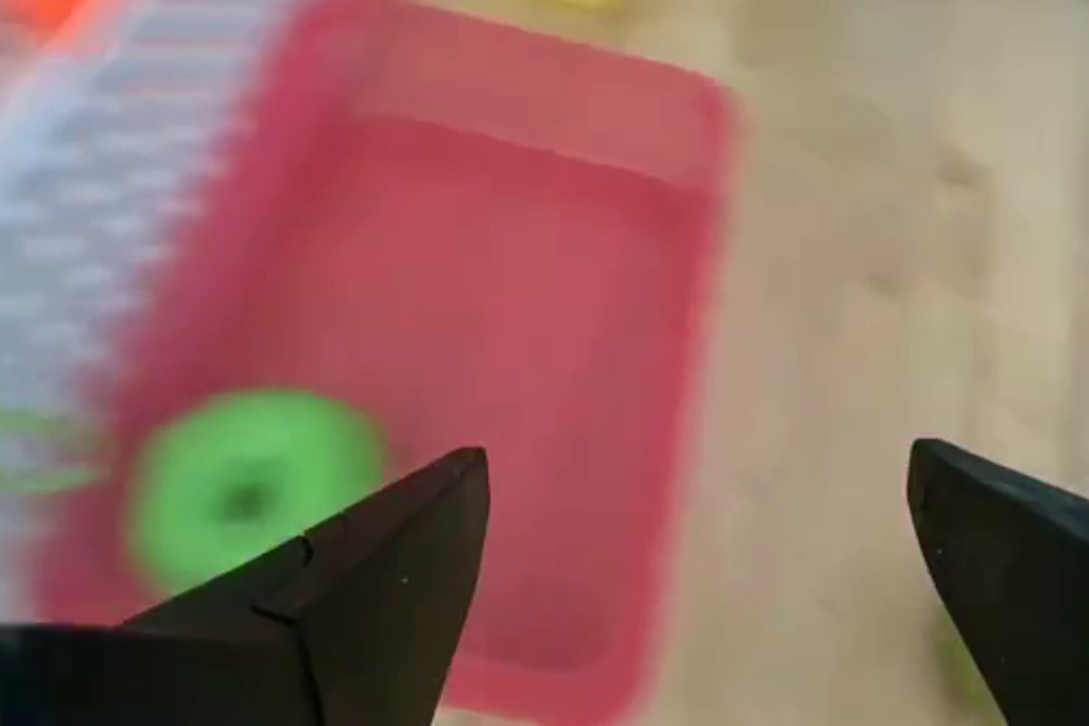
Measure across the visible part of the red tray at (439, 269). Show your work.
Real span: about 21.5 cm
Edges: (156, 293), (686, 407)
Span in pixels = sqrt((686 - 156)^2 + (407 - 293)^2) = 542 px
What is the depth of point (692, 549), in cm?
29.3
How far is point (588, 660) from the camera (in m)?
0.273
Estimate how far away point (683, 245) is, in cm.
34.3
